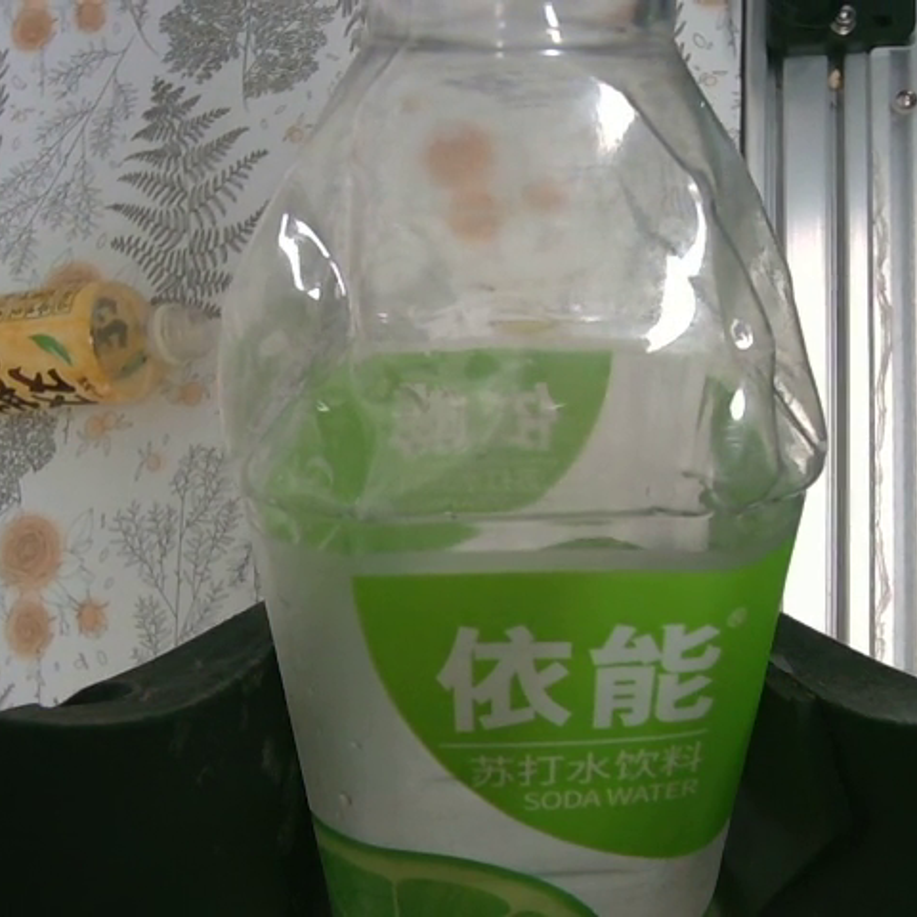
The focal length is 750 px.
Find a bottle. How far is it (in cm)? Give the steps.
Position in the image: (90, 342)
Endpoints: (54, 289), (66, 405)
Size in pixels = √((66 - 54)² + (405 - 289)²) = 117 px
Real size ≈ 5.8 cm
Distance from the camera = focal length · real size / size in pixels = 750 · 5.8 / 117 = 37.2 cm
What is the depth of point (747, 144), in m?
0.380
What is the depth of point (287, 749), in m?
0.083
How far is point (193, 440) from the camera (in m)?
0.407
